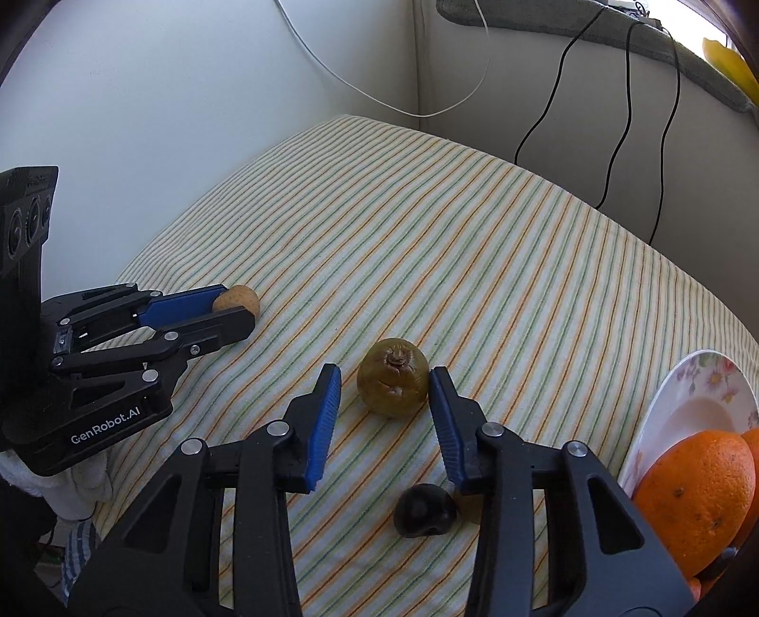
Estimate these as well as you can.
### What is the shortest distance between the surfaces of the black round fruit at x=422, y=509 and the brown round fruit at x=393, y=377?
0.030 metres.

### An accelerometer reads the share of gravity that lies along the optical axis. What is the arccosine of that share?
31°.

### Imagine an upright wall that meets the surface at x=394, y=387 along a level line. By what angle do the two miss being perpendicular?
34°.

